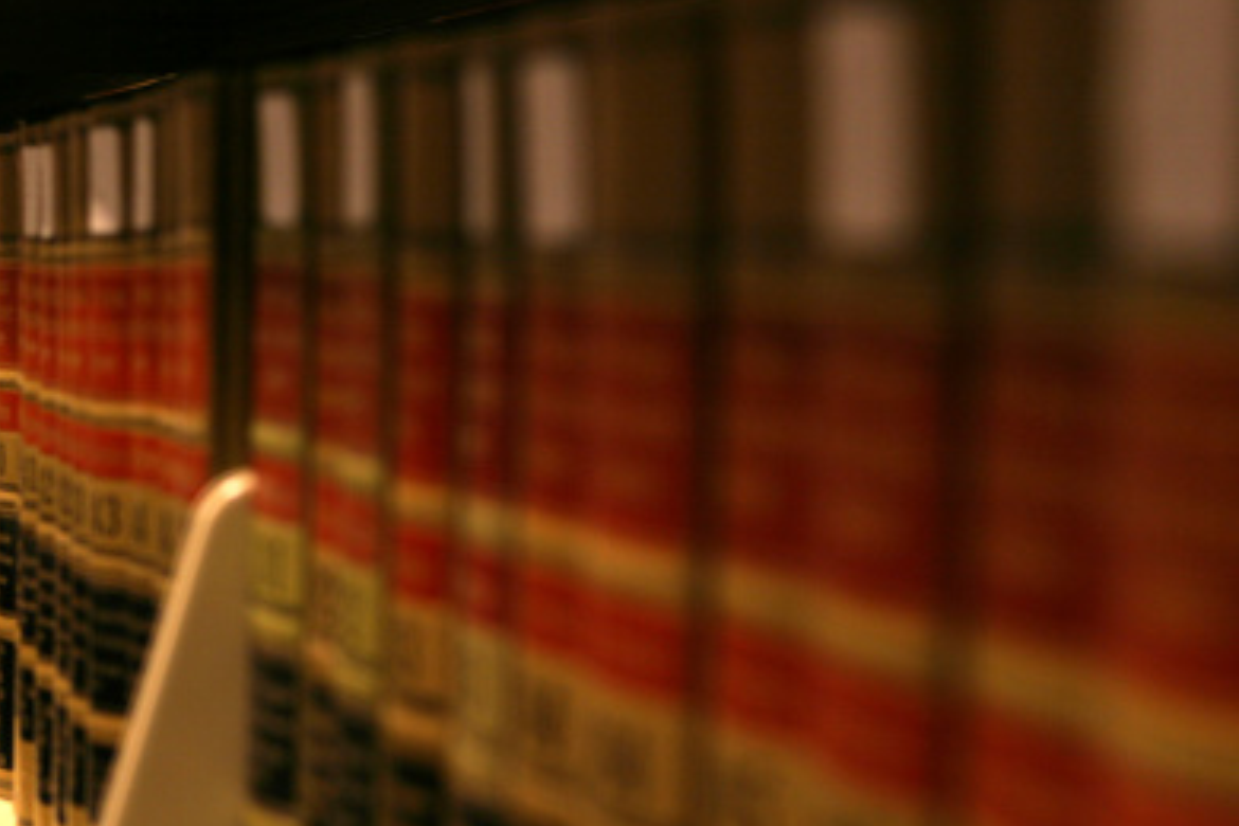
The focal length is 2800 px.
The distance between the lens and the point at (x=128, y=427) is 89.1 centimetres.
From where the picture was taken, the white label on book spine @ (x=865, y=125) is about 61.1 centimetres away.
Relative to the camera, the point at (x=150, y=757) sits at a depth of 83.1 centimetres.
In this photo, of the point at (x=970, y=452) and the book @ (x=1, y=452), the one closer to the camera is the point at (x=970, y=452).
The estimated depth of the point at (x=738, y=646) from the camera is 64.0 centimetres.
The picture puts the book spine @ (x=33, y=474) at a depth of 99.0 centimetres.
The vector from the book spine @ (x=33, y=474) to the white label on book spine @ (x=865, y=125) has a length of 45.3 centimetres.
